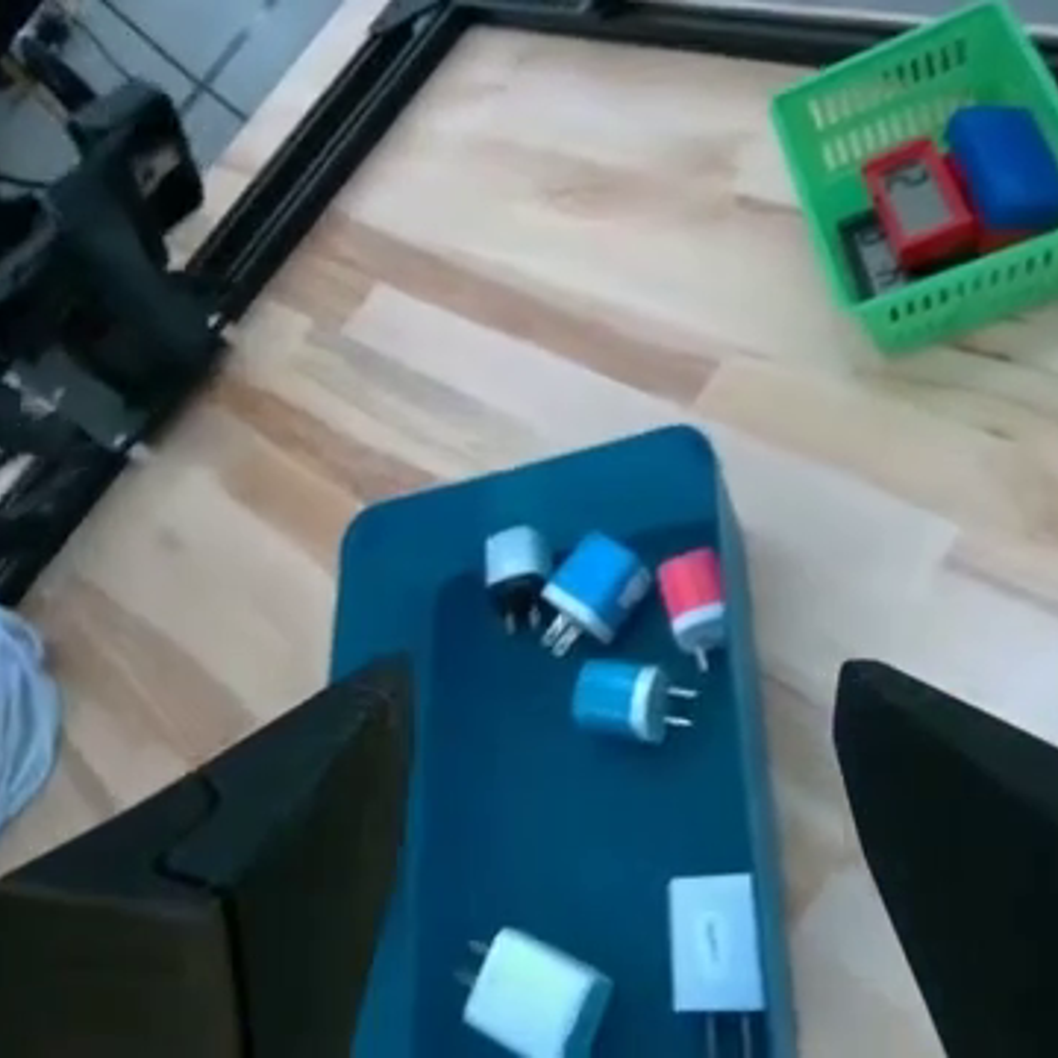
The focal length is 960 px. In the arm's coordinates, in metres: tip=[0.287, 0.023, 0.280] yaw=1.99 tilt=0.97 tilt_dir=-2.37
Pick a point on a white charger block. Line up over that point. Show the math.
White charger block: pixel (709, 900)
Spot straight below the gripper: (947, 959)
Error right in the image ≈ -0.077 m
Error up in the image ≈ 0.021 m
Image right, in the arm's axes = (cos(yaw), sin(yaw)) = (cos(1.99), sin(1.99)) = (-0.407, 0.913)
Image up, in the arm's axes = (-sin(yaw), cos(yaw)) = (-0.913, -0.407)
Move = error right × image right + error up × image up = -0.077 × (-0.407, 0.913) + 0.021 × (-0.913, -0.407) = (0.012, -0.079) m
Goal = tip + move = (0.287, 0.023) + (0.012, -0.079) = (0.299, -0.056) m
Distance to move = √(0.012² + (-0.079)²) = 0.080 m
Lined up before moving (within 0.02 m)? 0.080 ≥ 0.02, so no
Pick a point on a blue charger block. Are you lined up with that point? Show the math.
Blue charger block: pixel (1003, 157)
Spot straight below the gripper: (947, 959)
Error right in the image ≈ 0.093 m
Error up in the image ≈ 0.312 m
Image right, in the arm's axes = (cos(yaw), sin(yaw)) = (cos(1.99), sin(1.99)) = (-0.407, 0.913)
Image up, in the arm's axes = (-sin(yaw), cos(yaw)) = (-0.913, -0.407)
Move = error right × image right + error up × image up = 0.093 × (-0.407, 0.913) + 0.312 × (-0.913, -0.407) = (-0.323, -0.042) m
Goal = tip + move = (0.287, 0.023) + (-0.323, -0.042) = (-0.036, -0.019) m
Distance to move = √((-0.323)² + (-0.042)²) = 0.326 m
Lined up (within 0.02 m)? 0.326 ≥ 0.02, so no
